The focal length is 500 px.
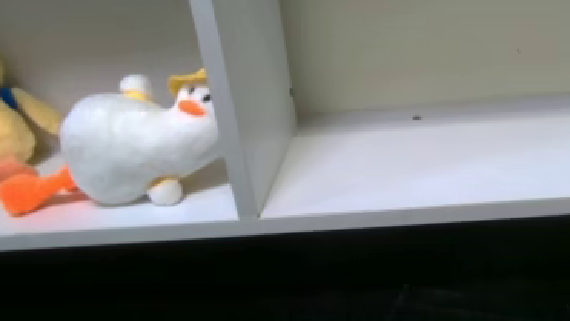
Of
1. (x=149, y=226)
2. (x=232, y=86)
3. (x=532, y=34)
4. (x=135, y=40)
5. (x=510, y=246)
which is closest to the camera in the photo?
(x=232, y=86)

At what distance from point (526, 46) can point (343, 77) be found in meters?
0.168

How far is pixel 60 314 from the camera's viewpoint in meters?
0.422

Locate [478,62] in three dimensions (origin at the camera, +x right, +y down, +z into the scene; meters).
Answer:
(0.177, -0.090, 0.445)

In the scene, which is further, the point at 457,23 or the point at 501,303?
the point at 457,23

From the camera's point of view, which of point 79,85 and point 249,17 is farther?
point 79,85

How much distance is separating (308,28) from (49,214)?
256mm

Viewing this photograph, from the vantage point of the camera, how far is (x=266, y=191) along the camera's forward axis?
35.2 cm

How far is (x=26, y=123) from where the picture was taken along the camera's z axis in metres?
0.478

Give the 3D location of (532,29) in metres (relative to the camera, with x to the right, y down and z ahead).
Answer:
(0.219, -0.116, 0.426)

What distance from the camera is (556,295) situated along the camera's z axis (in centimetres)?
32.8

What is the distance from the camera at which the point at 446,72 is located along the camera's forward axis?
1.493ft

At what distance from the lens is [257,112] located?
35.4 cm

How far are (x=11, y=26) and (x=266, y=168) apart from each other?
287mm

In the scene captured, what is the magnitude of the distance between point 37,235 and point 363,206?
0.700ft

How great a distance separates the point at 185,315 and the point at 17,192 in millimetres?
145

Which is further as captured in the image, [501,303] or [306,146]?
[306,146]

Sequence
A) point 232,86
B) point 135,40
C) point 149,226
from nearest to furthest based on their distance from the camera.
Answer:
point 232,86, point 149,226, point 135,40

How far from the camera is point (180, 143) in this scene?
350mm

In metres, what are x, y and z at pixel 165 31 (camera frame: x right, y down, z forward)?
(-0.101, -0.112, 0.468)

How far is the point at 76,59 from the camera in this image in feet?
1.619

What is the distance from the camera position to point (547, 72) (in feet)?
1.433

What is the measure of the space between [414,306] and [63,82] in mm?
376
